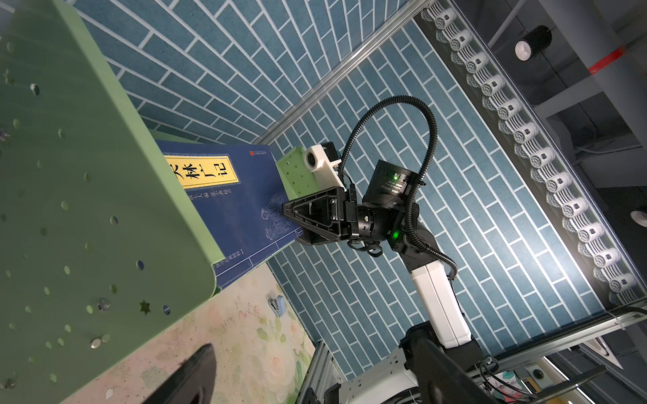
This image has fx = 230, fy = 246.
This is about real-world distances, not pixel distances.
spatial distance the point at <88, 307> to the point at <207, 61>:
48.5 centimeters
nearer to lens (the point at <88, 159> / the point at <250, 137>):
the point at <88, 159>
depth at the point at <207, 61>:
47.0 centimeters
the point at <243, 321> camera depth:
61.4 centimeters
